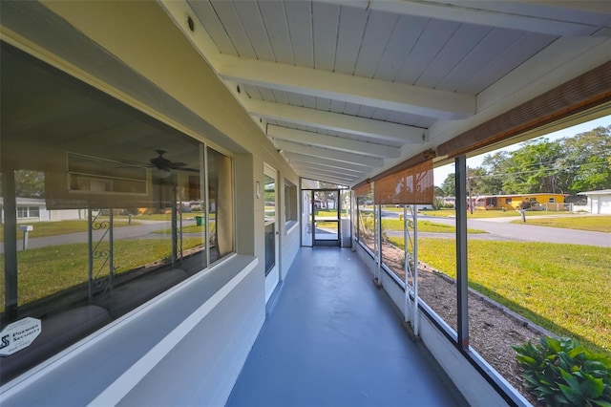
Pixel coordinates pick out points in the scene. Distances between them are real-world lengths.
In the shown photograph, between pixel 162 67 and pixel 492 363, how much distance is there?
9.19 ft

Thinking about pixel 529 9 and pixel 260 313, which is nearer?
pixel 529 9

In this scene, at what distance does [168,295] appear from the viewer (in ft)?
4.63

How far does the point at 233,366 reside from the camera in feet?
6.48

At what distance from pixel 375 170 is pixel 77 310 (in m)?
4.13

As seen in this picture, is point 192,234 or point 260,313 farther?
point 260,313

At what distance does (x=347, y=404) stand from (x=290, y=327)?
1.15 metres

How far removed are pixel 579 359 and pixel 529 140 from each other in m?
1.25

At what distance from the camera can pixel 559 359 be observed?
1415 mm

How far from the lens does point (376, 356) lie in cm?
231

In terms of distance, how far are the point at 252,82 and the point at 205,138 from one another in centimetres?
58

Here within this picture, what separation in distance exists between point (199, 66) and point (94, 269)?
119 centimetres

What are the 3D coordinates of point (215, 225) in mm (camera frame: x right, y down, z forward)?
(-834, 207, 2205)

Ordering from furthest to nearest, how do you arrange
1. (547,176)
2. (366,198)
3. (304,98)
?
(366,198), (304,98), (547,176)

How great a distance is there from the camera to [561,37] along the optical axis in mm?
994

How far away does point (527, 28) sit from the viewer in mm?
867

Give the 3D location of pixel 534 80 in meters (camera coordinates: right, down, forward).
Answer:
(1.09, -0.59, 1.14)

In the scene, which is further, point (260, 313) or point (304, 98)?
point (260, 313)

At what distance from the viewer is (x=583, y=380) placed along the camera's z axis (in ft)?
4.19

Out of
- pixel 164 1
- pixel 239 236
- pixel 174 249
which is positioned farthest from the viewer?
pixel 239 236

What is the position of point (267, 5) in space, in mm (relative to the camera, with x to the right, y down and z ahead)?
(-163, -859, 1034)

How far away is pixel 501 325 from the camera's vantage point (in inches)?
77.2

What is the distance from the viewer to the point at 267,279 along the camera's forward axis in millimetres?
3475
